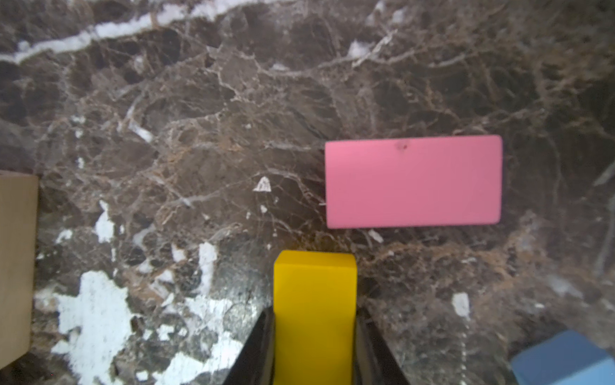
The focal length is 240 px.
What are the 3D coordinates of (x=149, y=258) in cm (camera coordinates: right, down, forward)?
(-6.9, 2.7, 10.5)

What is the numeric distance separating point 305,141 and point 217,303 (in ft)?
0.248

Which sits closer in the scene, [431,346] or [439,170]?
[439,170]

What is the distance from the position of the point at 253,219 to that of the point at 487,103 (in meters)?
0.104

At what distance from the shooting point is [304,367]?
0.084 metres

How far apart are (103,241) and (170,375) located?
6.3 cm

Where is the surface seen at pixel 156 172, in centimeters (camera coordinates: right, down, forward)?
(-6.4, -0.8, 10.2)

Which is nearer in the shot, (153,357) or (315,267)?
(315,267)

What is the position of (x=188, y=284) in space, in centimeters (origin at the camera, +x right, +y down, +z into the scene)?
(-5.2, 3.7, 10.5)

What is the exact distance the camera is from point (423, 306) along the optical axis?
10.0 centimetres

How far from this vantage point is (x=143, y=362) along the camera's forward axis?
0.109 meters

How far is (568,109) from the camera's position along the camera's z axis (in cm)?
9.0

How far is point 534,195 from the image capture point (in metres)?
0.093

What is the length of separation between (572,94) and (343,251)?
10.7 centimetres

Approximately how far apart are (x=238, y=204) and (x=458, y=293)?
0.099 meters

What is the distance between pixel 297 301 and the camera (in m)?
0.083

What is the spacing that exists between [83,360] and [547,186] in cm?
21.2

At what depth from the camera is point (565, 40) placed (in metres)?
0.088

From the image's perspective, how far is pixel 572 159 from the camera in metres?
0.091

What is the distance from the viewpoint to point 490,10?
8.9 cm
